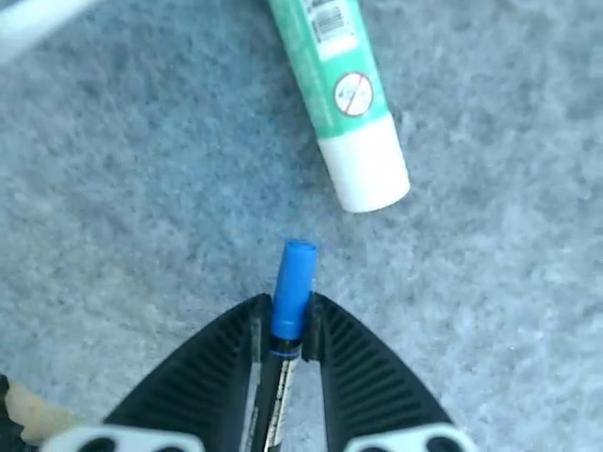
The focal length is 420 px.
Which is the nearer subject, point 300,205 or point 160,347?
point 300,205

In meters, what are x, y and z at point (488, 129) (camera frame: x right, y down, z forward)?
(0.049, -0.027, 0.119)

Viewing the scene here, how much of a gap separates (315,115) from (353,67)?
15 millimetres

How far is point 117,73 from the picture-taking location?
11.5 centimetres

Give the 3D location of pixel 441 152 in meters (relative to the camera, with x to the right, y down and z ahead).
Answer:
(0.037, -0.021, 0.122)

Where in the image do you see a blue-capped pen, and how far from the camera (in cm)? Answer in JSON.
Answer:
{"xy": [292, 278], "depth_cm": 11.8}

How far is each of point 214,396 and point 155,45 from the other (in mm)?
89

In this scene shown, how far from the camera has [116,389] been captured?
0.160 m

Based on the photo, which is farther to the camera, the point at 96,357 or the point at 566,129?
the point at 96,357

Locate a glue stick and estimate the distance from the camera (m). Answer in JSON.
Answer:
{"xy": [344, 103], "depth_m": 0.101}

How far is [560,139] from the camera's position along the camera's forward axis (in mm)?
119

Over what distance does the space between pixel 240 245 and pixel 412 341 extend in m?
0.068

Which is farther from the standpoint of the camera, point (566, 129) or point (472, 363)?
point (472, 363)

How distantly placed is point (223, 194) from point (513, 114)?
85 millimetres

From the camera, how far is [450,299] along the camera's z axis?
5.56 inches

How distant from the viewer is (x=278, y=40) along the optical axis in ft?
0.364

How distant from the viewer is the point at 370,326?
14.6cm

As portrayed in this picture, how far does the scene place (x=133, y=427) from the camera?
77 mm

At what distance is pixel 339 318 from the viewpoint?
117mm
